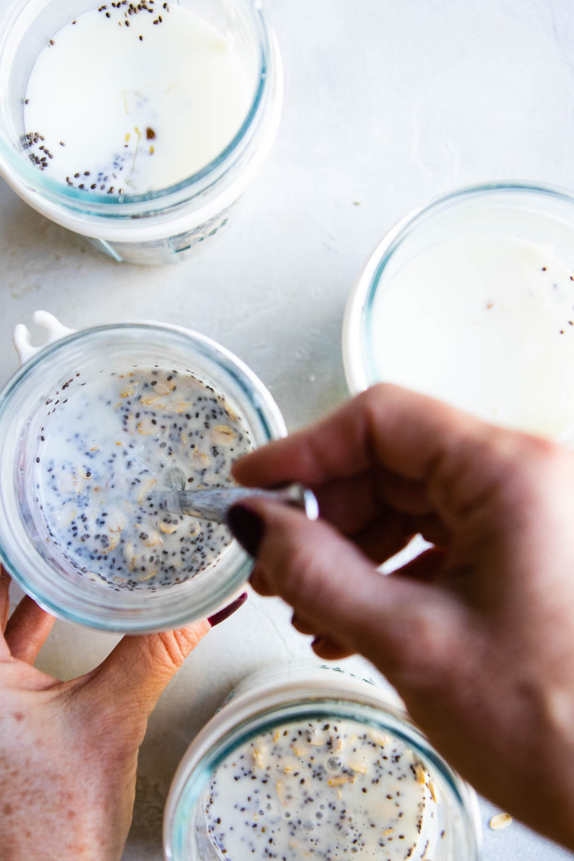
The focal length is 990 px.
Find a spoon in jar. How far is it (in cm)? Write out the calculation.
Position in the image: (227, 499)
Edges: (160, 497), (316, 502)
Apparent span = √((316 - 160)² + (502 - 497)²) = 156 px
Actual span ≈ 4.6 cm
Distance from the camera = focal length × actual span / apparent span = 990 × 4.6 / 156 = 29.2 cm
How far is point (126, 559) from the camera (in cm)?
35.0
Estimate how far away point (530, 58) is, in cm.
40.7
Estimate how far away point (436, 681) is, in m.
0.235
